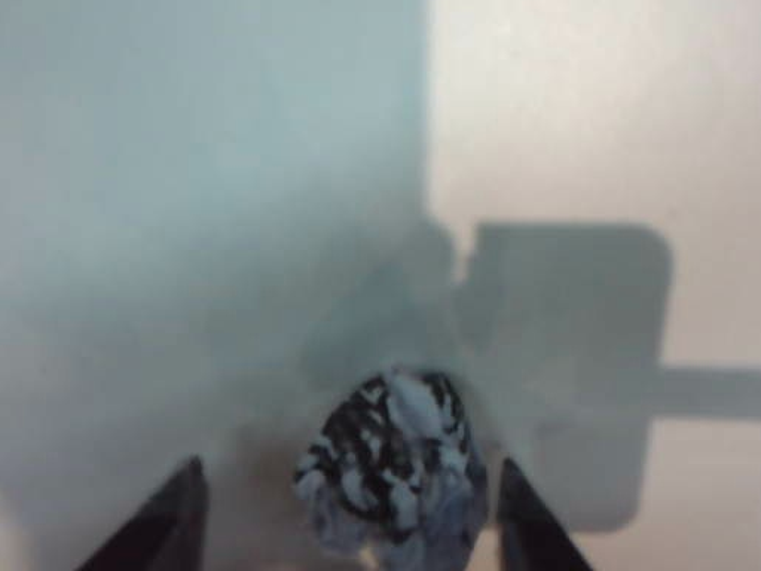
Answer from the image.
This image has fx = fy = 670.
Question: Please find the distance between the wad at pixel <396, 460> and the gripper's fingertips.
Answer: Measured at the fingertips, my distance to the wad at pixel <396, 460> is 0.9 cm.

